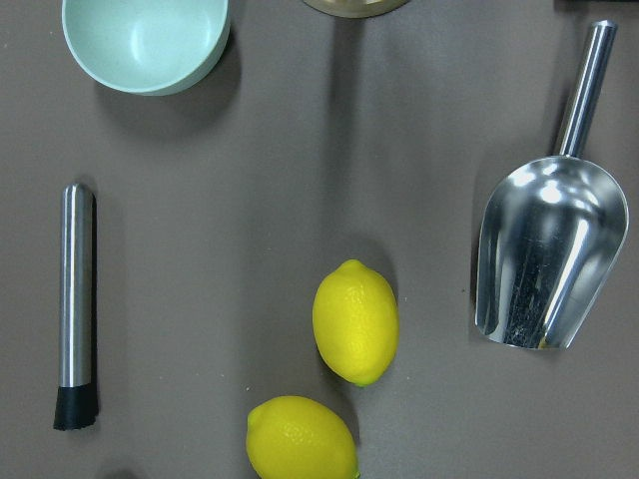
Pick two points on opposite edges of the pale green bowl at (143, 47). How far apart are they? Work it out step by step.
Actual size: about 11.9 cm
Opposite edges: (69, 47), (224, 47)
Apparent size = 224 - 69 = 155 px
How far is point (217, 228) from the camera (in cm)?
39.8
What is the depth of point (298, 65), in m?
0.394
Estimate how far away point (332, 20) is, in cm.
39.1
